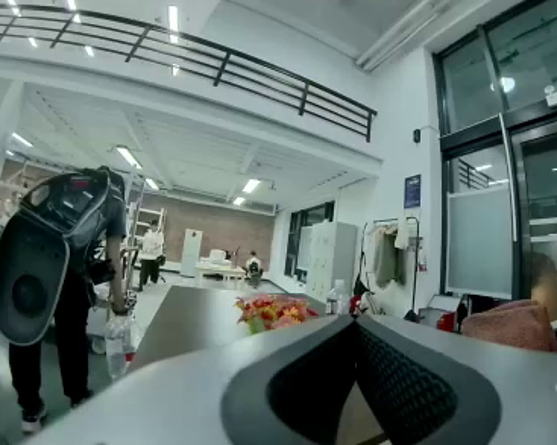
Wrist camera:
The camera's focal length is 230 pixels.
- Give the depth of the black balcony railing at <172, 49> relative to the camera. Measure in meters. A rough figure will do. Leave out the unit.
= 2.8
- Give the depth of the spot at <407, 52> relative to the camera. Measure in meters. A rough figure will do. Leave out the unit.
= 3.1
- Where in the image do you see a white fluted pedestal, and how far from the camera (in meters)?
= Not in view.
